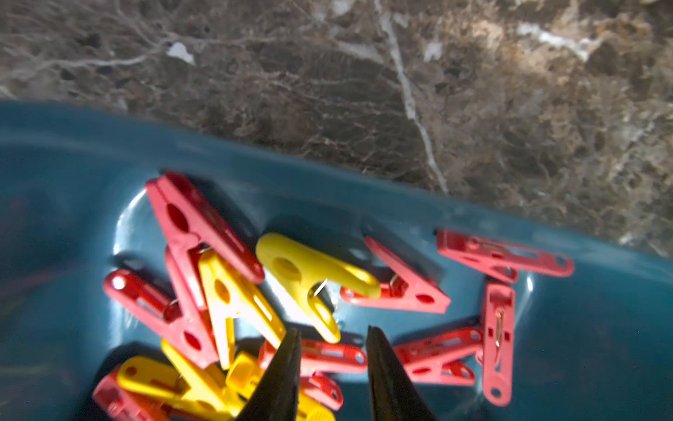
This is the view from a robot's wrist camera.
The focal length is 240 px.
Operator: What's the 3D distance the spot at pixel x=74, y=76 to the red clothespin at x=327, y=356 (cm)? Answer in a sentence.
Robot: The direct distance between the spot at pixel x=74, y=76 and the red clothespin at x=327, y=356 works out to 15.2 cm.
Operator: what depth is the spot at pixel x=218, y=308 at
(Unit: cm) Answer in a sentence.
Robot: Relative to the camera, the spot at pixel x=218, y=308 sits at a depth of 10.2 cm.
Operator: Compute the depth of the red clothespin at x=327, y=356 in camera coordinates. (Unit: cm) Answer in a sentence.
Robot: The depth at the red clothespin at x=327, y=356 is 12.2 cm.
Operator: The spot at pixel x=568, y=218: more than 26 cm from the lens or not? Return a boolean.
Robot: false
